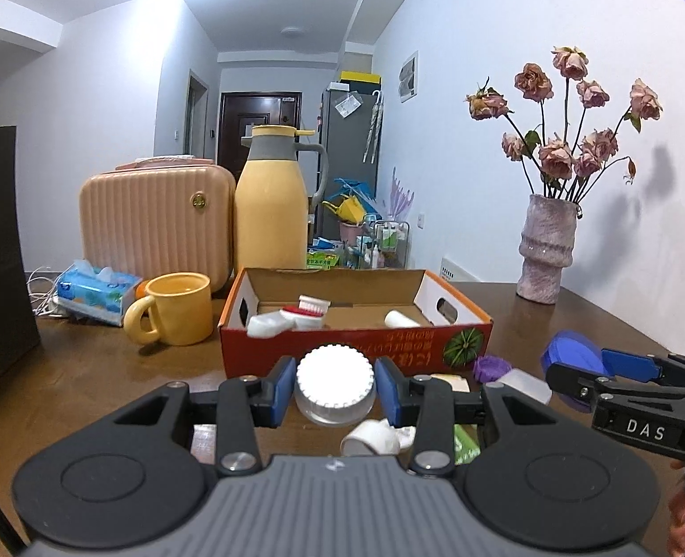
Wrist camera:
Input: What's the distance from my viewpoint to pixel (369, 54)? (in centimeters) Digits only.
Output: 319.9
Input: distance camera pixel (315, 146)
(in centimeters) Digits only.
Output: 56.9
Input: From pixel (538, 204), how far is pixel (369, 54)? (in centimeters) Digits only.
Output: 353.0
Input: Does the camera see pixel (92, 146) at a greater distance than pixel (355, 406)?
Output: yes
